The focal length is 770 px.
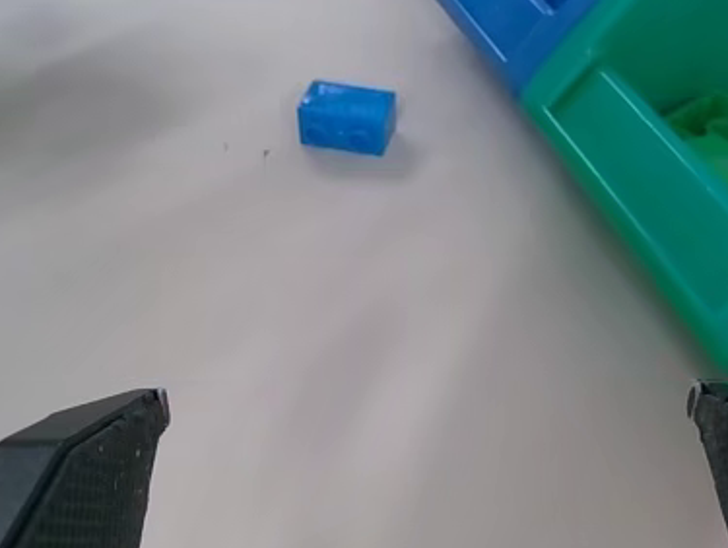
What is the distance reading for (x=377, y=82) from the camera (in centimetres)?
31.1

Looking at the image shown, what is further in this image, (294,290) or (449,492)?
(294,290)

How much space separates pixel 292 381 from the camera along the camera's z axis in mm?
206

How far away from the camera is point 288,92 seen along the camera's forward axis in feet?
1.009

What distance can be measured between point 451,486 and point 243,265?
9.8 cm

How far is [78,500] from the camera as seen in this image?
0.238ft

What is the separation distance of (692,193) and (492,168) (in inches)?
3.14

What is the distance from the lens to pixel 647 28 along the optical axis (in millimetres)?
232

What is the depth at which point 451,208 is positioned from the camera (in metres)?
0.253

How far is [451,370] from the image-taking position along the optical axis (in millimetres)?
206

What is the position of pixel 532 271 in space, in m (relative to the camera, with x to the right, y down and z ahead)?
(0.051, -0.001, 0.230)

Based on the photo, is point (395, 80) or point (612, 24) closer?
point (612, 24)

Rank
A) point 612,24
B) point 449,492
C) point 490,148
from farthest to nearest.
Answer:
1. point 490,148
2. point 612,24
3. point 449,492

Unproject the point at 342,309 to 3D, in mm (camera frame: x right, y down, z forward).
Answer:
(-6, 11, 224)

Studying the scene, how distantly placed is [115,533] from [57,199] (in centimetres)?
20.5

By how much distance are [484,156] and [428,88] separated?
1.91 inches

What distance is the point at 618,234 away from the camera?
0.782 ft

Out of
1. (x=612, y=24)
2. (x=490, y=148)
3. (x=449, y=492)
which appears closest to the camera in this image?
(x=449, y=492)

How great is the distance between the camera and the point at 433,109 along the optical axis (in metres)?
0.296

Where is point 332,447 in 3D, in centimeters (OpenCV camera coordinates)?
(-0.8, 4.4, 19.0)

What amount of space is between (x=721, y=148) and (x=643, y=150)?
0.090 feet

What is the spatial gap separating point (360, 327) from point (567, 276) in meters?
0.064
